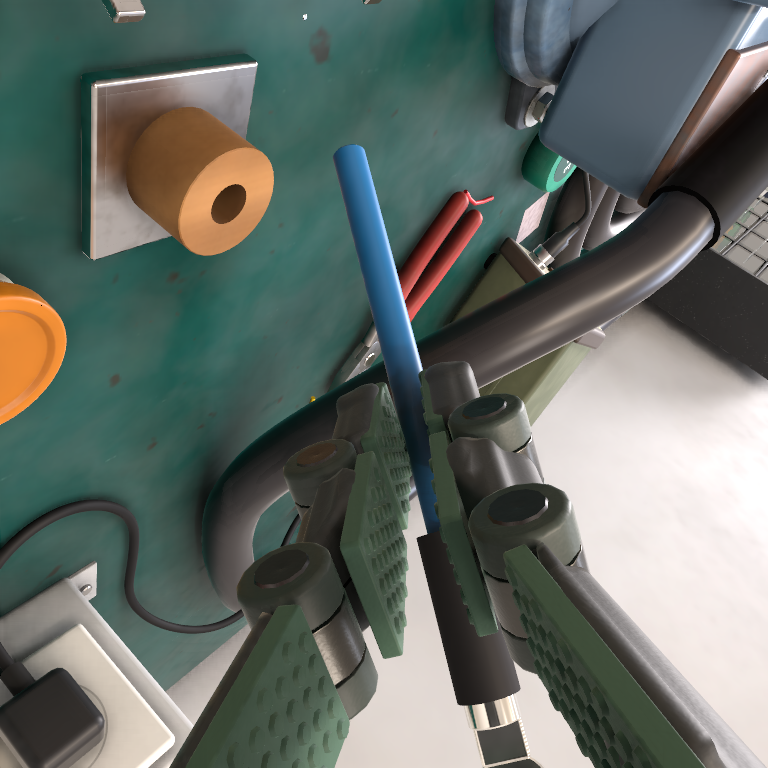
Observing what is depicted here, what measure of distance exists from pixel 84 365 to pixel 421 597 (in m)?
0.660

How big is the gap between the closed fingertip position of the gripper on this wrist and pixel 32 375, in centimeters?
16.5

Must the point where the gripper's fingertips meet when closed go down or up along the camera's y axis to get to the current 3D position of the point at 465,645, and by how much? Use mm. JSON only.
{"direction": "down", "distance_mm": 46}

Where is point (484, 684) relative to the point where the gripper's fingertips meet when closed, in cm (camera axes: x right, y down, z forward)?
(1.6, 5.4, -0.3)

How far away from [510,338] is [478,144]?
182mm

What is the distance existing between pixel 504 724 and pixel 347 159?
0.501ft

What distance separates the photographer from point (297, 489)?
14.7 centimetres

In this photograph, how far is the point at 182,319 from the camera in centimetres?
34.9

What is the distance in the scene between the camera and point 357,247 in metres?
0.201

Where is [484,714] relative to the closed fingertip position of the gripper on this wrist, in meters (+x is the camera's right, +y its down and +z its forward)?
(0.016, 0.061, -0.003)

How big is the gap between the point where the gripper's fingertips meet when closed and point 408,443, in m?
0.017

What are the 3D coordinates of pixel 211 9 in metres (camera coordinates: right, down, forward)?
(-0.060, -0.130, 0.249)

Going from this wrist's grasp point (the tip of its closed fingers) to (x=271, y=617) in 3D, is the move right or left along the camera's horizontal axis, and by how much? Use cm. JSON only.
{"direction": "left", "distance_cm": 2.4}

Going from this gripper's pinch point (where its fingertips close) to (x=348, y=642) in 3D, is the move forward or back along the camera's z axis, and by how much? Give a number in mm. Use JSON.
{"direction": "back", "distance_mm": 56}

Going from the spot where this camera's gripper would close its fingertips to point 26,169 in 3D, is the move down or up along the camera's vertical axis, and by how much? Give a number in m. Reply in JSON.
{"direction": "up", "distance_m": 0.085}

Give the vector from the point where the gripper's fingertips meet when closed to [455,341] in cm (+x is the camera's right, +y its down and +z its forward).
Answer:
(2.8, -3.6, 18.6)

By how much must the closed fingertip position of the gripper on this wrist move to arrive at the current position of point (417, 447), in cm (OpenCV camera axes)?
(0.1, 0.1, 1.5)

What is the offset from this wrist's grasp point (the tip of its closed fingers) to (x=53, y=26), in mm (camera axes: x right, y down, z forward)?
(-105, -120, 42)

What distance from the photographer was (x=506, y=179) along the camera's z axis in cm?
54.6

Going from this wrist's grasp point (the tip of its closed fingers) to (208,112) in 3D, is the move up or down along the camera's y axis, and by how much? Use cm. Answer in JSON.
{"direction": "up", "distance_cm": 11.5}
